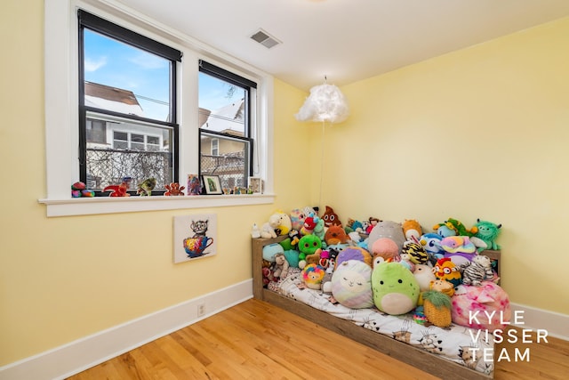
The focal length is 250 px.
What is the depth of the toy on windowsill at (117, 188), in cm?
179.7
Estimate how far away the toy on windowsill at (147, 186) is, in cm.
194.6
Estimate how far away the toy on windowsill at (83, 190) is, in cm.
163.1
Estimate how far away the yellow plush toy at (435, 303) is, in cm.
168.5
